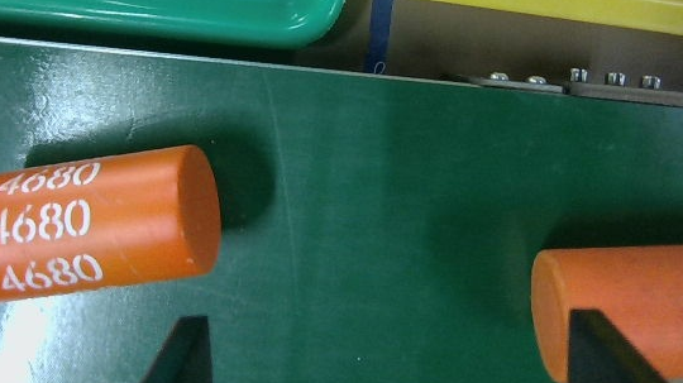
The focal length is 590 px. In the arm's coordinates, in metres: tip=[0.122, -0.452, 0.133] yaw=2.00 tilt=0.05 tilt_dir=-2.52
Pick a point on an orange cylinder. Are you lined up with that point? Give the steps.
Orange cylinder: pixel (132, 218)
Where the gripper would land: (374, 252)
Offset right in the picture ≈ -0.079 m
Offset up in the picture ≈ 0.024 m
Picture right, in the arm's axes = (cos(yaw), sin(yaw)) = (cos(2.00), sin(2.00)) = (-0.416, 0.909)
Picture up, in the arm's axes = (-sin(yaw), cos(yaw)) = (-0.909, -0.416)
Move = offset right × picture right + offset up × picture up = -0.079 × (-0.416, 0.909) + 0.024 × (-0.909, -0.416) = (0.011, -0.082) m
Goal = tip + move = (0.122, -0.452) + (0.011, -0.082) = (0.133, -0.534) m
Length of the move = √(0.011² + (-0.082)²) = 0.083 m
Lined up (within 0.02 m)? 0.083 ≥ 0.02, so no
